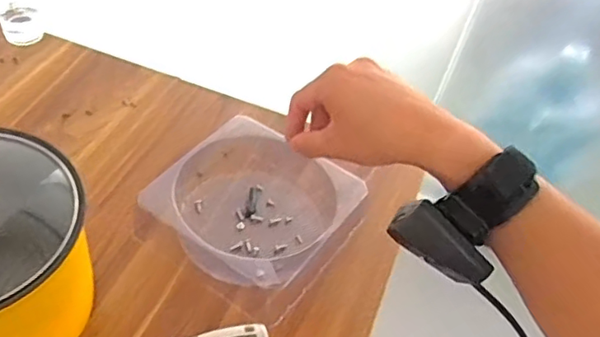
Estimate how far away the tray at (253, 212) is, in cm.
53.4
